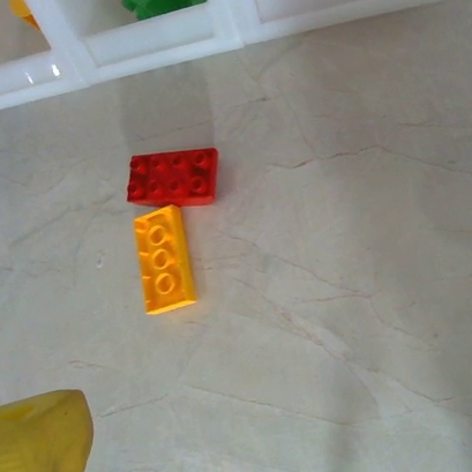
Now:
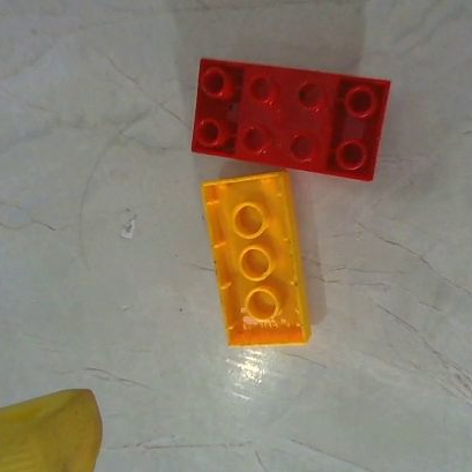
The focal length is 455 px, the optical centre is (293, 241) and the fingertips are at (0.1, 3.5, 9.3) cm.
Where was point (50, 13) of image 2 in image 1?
[70, 156]
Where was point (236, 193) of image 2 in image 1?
[151, 223]
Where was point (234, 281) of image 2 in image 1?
[151, 274]
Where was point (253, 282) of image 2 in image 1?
[159, 270]
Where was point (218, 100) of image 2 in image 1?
[139, 174]
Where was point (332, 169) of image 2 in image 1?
[191, 194]
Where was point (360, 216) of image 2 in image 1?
[219, 226]
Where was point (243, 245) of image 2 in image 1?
[154, 249]
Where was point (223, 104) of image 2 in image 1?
[141, 175]
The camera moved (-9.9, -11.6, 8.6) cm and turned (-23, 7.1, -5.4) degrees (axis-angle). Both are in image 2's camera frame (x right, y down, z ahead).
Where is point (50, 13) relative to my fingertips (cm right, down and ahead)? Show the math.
Same point in image 1: (70, 156)
Lens distortion: small
Corrected for the turn = (70, 156) rotated by (23, -7.1, 5.4) degrees = (-39, -111)
Parallax in y = -111 - 13 = -124 px
Pixels from centre = -111 - 241 = -352 px
Depth = (focal length * move down - pixels from centre * move ahead) / parallax = (455 * (-11.6) - (-352) * 8.6) / (-124) = (-5278 - (-3027.2)) / (-124) = -2250.8 / (-124) = 18.2 cm
Right of the camera: about -9.9 cm
Down from the camera: about -9.3 cm
From the fingertips = (right, down, depth) - fingertips = (-9.9, -9.3, 18.2) - (0.1, 3.5, 9.3) = (-10.0, -12.8, 8.9) cm
Between the fingers? no
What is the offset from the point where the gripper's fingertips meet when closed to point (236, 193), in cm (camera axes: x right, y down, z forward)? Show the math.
Same point in image 1: (151, 223)
Lens distortion: small
Corrected for the turn = (151, 223) rotated by (23, -7.1, 5.4) degrees = (77, 0)
Parallax in y = 0 - 193 = -193 px
Pixels from centre = 0 - 241 = -241 px
Depth = (focal length * move down - pixels from centre * move ahead) / parallax = (455 * (-11.6) - (-241) * 8.6) / (-193) = (-5278 - (-2072.6)) / (-193) = -3205.4 / (-193) = 16.6 cm
Right of the camera = (x - centre x) * depth / focal length = (236 - 293) * 16.6 / 455 = -2.1 cm
Down from the camera = (y - centre y) * depth / focal length = (193 - 241) * 16.6 / 455 = -1.8 cm
From the fingertips = (right, down, depth) - fingertips = (-2.1, -1.8, 16.6) - (0.1, 3.5, 9.3) = (-2.2, -5.3, 7.3) cm
Between the fingers? no
